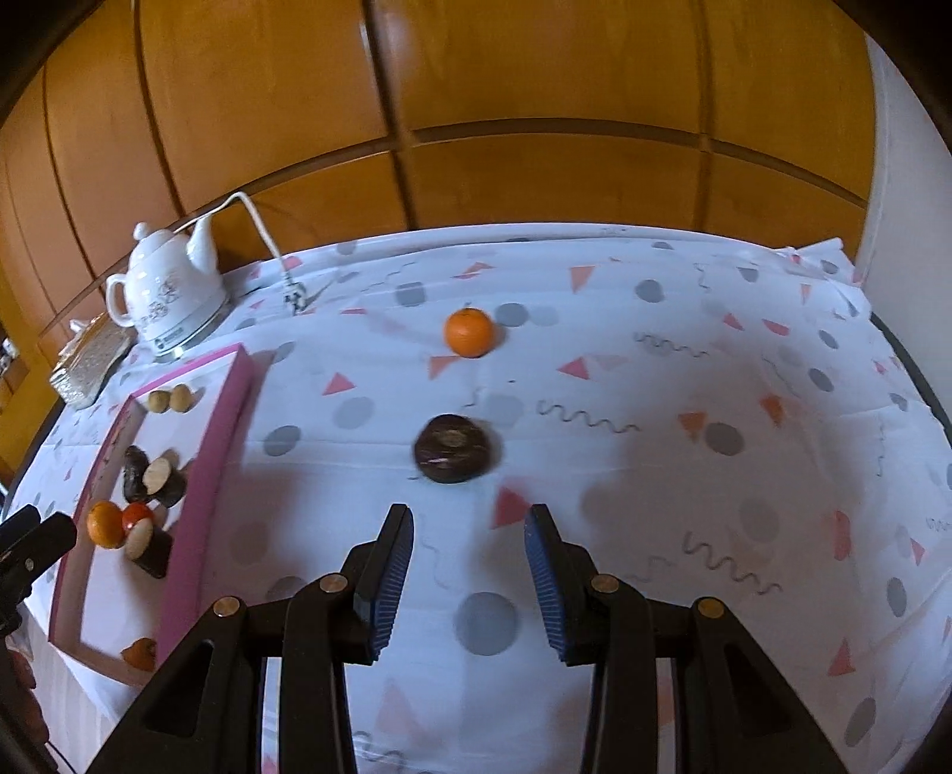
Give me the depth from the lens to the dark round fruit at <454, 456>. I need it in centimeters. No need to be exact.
19 cm.

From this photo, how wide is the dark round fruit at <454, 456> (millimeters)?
44 mm.

